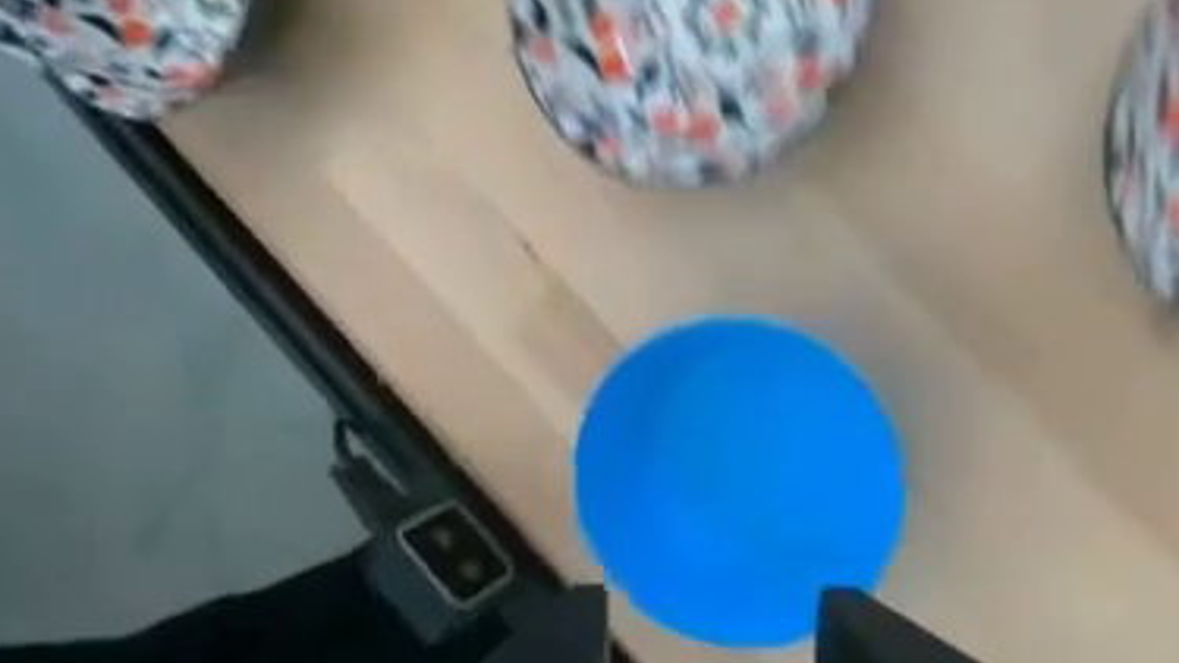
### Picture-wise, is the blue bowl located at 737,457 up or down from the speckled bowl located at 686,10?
down

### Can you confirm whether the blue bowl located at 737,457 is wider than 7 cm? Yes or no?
yes

